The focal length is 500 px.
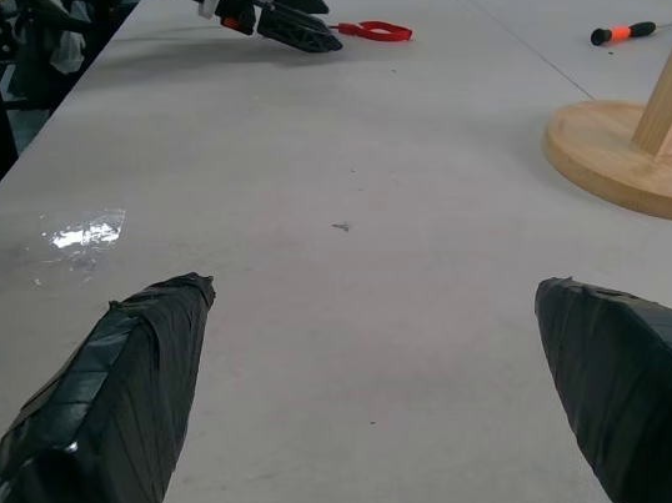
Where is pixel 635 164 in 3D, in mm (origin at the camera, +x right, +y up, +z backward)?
(166, 49, -278)

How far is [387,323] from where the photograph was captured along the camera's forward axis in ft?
0.651

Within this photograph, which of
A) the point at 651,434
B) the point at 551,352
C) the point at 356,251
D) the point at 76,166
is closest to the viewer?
the point at 651,434

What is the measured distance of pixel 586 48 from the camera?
0.462 metres

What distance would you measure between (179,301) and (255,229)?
0.159 metres

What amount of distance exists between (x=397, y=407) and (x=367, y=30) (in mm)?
391

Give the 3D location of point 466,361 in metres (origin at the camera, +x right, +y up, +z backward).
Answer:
(0.048, -0.041, -0.185)

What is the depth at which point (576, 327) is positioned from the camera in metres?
0.087

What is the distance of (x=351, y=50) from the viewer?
0.440m

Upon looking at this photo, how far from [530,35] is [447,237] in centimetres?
34.9

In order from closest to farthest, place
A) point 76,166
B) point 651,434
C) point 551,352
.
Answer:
1. point 651,434
2. point 551,352
3. point 76,166

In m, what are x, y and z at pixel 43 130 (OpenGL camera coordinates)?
(-0.198, 0.082, -0.325)

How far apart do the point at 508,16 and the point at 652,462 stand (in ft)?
1.862

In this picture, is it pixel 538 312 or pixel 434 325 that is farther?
pixel 434 325

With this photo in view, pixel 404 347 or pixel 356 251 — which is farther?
pixel 356 251

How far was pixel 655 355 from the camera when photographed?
2.65 inches

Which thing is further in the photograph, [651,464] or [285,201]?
[285,201]

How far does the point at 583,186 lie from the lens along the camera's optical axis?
0.902 ft

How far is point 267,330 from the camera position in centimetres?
19.4

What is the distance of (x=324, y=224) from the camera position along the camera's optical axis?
0.808ft

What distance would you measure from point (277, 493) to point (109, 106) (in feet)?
1.005

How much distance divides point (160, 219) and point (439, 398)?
0.161 meters

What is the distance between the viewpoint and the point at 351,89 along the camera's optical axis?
0.374m
